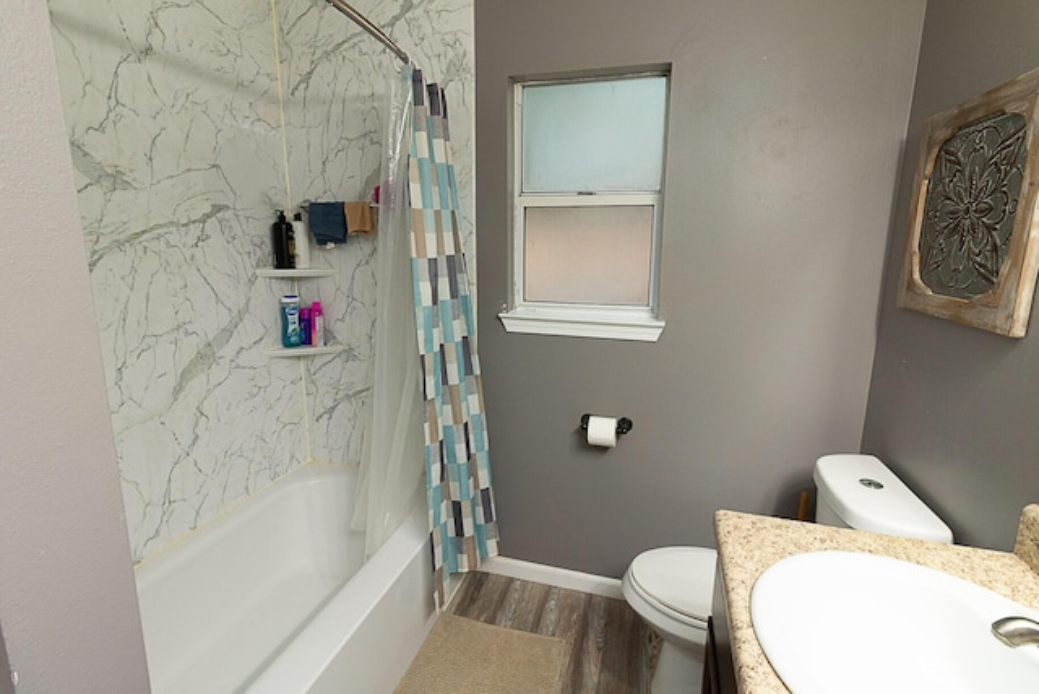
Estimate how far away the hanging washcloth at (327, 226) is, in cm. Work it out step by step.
Opposite edges: (326, 201), (326, 245)
True size ≈ 16.6 cm
Size in pixels = 245 - 201 = 44 px
Focal length ≈ 490 px
Depth = focal length × true size / size in pixels = 490 × 16.6 / 44 = 184.9 cm
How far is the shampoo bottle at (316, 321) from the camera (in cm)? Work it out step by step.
Opposite edges: (317, 300), (317, 348)
True size ≈ 19.8 cm
Size in pixels = 348 - 300 = 48 px
Depth = focal length × true size / size in pixels = 490 × 19.8 / 48 = 202.1 cm
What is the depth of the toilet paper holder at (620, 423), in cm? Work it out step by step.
Opposite edges: (579, 422), (632, 427)
True size ≈ 19.7 cm
Size in pixels = √((632 - 579)² + (427 - 422)²) = 53 px
Depth = focal length × true size / size in pixels = 490 × 19.7 / 53 = 182.1 cm
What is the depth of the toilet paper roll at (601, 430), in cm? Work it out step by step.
Opposite edges: (601, 416), (601, 447)
True size ≈ 11.1 cm
Size in pixels = 447 - 416 = 31 px
Depth = focal length × true size / size in pixels = 490 × 11.1 / 31 = 175.5 cm
